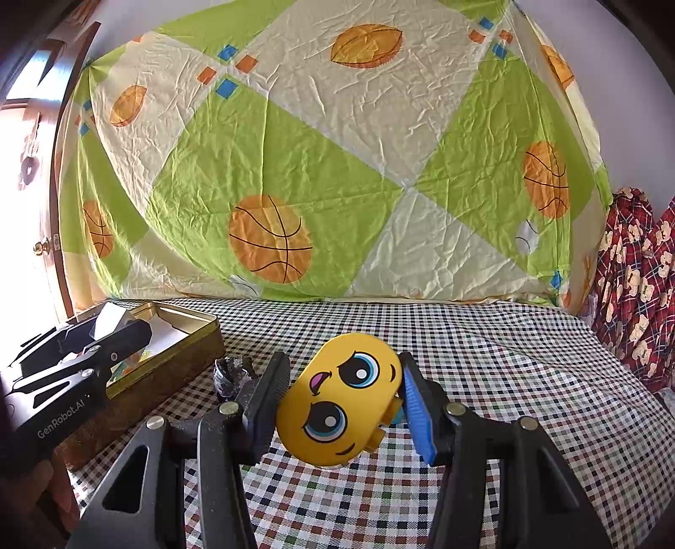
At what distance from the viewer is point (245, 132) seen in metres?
0.372

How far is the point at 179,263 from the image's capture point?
0.481m

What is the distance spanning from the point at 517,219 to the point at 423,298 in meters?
0.243

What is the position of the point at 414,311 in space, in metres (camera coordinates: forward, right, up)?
(0.433, 0.128, -0.036)

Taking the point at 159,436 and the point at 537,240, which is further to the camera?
the point at 537,240

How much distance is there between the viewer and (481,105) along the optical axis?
330mm

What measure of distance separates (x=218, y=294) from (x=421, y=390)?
0.512 metres

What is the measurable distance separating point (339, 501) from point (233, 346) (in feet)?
0.866

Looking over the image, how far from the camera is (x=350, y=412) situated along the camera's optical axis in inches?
3.57

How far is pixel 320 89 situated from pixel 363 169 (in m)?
0.170

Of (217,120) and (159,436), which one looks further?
(217,120)

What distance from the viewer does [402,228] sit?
1.360ft

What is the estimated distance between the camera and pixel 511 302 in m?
0.425

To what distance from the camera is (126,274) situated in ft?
1.571

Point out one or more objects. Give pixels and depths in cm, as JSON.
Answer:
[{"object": "gold tin", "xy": [177, 363], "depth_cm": 24.1}]

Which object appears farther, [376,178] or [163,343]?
[376,178]

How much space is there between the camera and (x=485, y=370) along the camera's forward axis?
268 millimetres

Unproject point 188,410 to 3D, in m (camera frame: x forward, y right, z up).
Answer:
(0.211, -0.156, -0.122)
